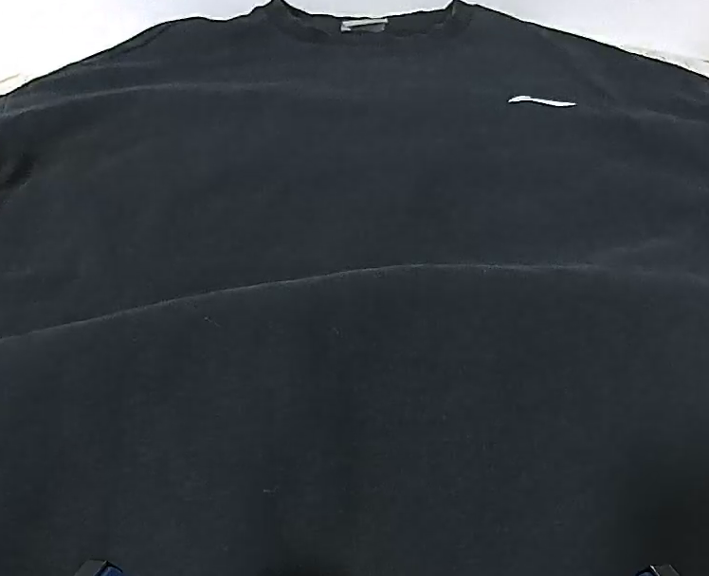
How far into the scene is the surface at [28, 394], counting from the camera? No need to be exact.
20 cm

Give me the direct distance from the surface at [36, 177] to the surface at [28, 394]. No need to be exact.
19 cm

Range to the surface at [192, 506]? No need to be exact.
16 cm

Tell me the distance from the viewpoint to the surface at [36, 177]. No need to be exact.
33 cm

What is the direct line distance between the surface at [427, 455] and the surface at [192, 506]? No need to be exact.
7 cm

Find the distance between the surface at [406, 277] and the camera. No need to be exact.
21 cm

